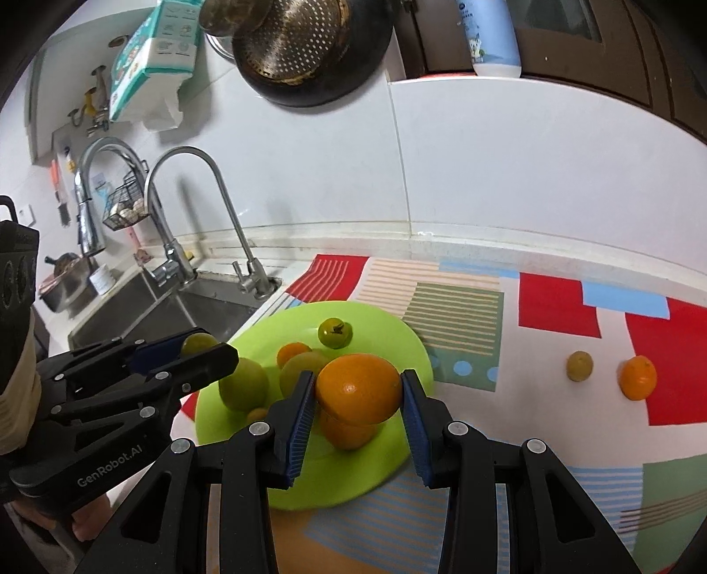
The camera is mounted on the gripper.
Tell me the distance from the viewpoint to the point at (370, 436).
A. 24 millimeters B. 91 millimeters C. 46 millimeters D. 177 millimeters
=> D
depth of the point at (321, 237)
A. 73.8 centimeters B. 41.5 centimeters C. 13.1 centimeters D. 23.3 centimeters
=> B
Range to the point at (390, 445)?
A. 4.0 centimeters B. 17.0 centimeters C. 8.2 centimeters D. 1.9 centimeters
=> B
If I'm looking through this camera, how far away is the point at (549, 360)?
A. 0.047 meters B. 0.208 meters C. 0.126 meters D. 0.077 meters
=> B
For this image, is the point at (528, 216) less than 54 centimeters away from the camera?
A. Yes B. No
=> A
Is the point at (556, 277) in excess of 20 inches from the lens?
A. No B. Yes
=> A
